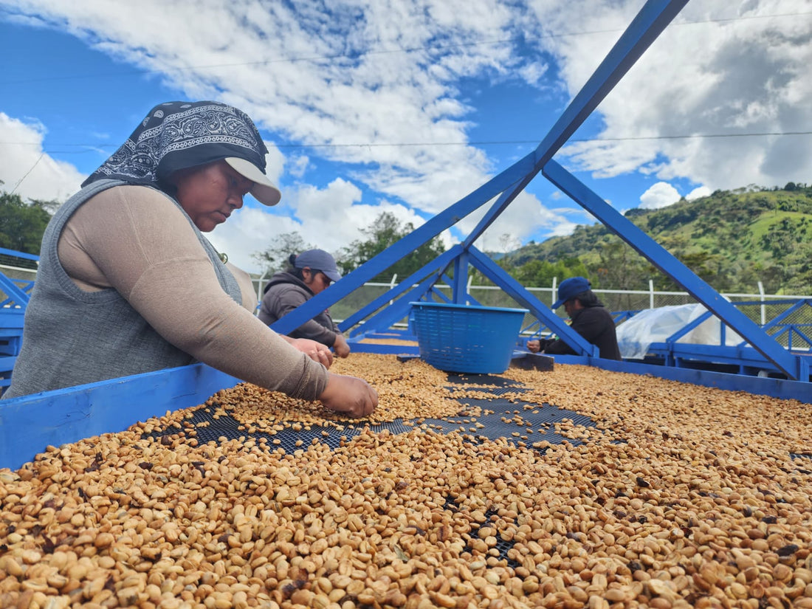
If I'm looking through this camera, how far away is the white baseball cap at (258, 179)?
[A] 186.2 centimetres
[B] 103.5 centimetres
=> B
What is the longest dimension of the blue plastic basket at (466, 336)?
[A] 142.8 centimetres
[B] 72.9 centimetres
[C] 37.2 centimetres
=> C
